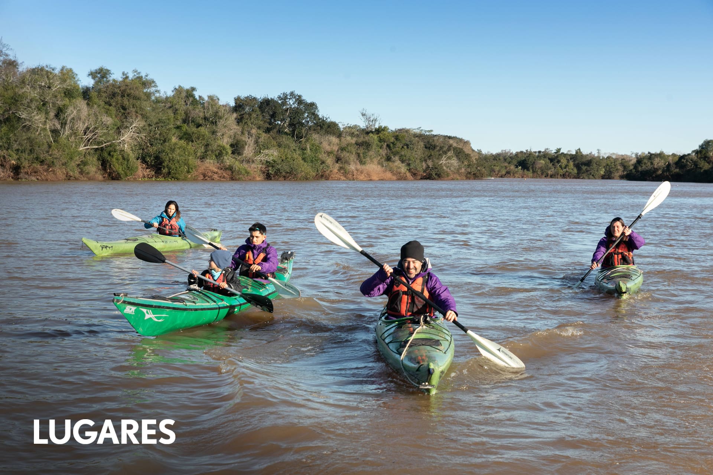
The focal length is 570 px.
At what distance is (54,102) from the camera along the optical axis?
111ft

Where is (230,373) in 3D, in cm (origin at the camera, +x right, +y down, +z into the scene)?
(-110, 118, 494)

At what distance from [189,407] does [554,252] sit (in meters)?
10.2

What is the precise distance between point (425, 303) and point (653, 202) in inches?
273

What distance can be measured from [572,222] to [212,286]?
15.6 meters

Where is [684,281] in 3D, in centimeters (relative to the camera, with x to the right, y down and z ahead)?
(552, 75, 953)

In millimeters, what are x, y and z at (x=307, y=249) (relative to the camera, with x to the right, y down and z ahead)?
(-1092, 270, 12664)

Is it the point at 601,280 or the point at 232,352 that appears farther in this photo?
the point at 601,280

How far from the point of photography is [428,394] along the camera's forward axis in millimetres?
4547

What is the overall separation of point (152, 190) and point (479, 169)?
173 feet

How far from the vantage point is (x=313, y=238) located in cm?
1455

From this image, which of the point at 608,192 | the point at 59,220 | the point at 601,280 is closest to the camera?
the point at 601,280

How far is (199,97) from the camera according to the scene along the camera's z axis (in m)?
51.7

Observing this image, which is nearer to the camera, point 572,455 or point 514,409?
point 572,455

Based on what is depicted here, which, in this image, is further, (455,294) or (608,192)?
(608,192)

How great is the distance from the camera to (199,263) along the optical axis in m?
10.7

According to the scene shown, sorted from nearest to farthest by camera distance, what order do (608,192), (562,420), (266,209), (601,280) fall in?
(562,420)
(601,280)
(266,209)
(608,192)

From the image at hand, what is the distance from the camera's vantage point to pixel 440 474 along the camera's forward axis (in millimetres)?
3410

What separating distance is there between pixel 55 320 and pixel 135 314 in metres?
1.41

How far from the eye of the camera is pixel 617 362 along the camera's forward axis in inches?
217

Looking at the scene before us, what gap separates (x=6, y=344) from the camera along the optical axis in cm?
534

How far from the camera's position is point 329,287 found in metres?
8.90

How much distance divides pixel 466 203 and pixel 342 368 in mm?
23741
